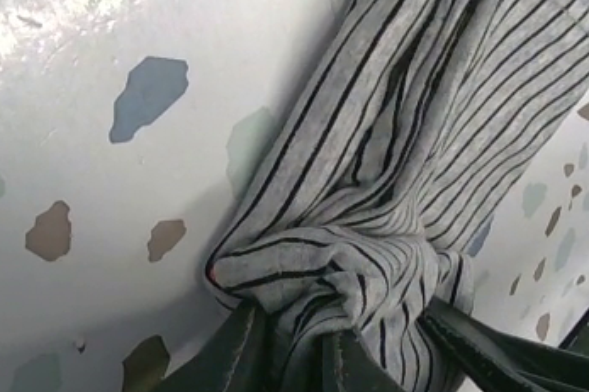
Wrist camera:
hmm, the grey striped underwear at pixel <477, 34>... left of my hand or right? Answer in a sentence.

Measured against the claw, the grey striped underwear at pixel <477, 34> lies right.

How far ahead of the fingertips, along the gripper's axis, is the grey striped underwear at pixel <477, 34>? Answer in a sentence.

In the pointing direction, the distance still to close between the jaws and the grey striped underwear at pixel <477, 34> is 45 mm.

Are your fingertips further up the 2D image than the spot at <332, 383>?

Yes.

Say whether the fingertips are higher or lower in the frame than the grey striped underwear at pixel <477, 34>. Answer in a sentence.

In the frame, the fingertips appear lower than the grey striped underwear at pixel <477, 34>.

